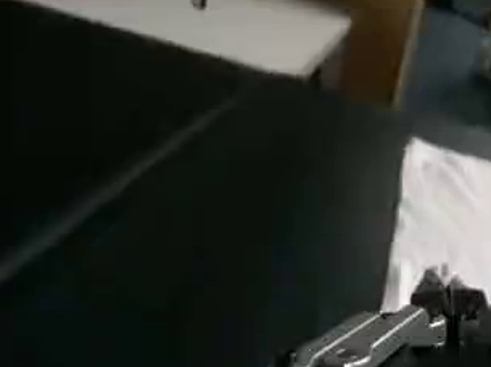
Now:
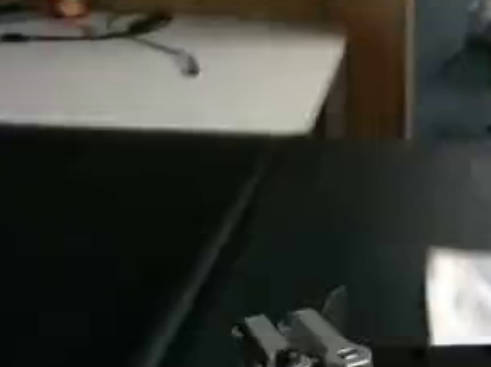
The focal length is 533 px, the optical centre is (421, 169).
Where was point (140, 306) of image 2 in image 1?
[101, 162]
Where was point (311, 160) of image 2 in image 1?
[296, 99]
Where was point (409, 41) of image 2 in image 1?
[413, 36]
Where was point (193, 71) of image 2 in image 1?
[202, 6]
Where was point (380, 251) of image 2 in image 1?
[337, 179]
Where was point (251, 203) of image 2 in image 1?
[228, 115]
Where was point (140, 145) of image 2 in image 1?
[136, 46]
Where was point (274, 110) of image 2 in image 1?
[271, 54]
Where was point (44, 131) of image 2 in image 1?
[47, 13]
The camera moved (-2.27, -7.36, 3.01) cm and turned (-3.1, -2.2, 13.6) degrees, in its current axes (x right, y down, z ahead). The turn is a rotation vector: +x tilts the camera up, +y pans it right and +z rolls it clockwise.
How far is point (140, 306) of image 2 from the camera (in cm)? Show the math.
Match in image 1: (101, 162)
Lens distortion: small
With the camera's turn undone = (101, 162) rotated by (3.1, 2.2, -13.6) degrees = (132, 205)
Parallax in y = 205 - 306 = -101 px
Pixels from centre = 205 - 169 = 36 px
Depth = (focal length * move down - pixels from centre * move ahead) / parallax = (533 * (-7.36) - 36 * 3.01) / (-101) = (-3922.88 - 108.36) / (-101) = -4031.24 / (-101) = 39.9 cm
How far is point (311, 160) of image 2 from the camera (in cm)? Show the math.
Match in image 1: (296, 99)
Lens distortion: small
With the camera's turn undone = (296, 99) rotated by (3.1, 2.2, -13.6) degrees = (300, 99)
Parallax in y = 99 - 160 = -61 px
Pixels from centre = 99 - 169 = -70 px
Depth = (focal length * move down - pixels from centre * move ahead) / parallax = (533 * (-7.36) - (-70) * 3.01) / (-61) = (-3922.88 - (-210.7)) / (-61) = -3712.18 / (-61) = 60.9 cm
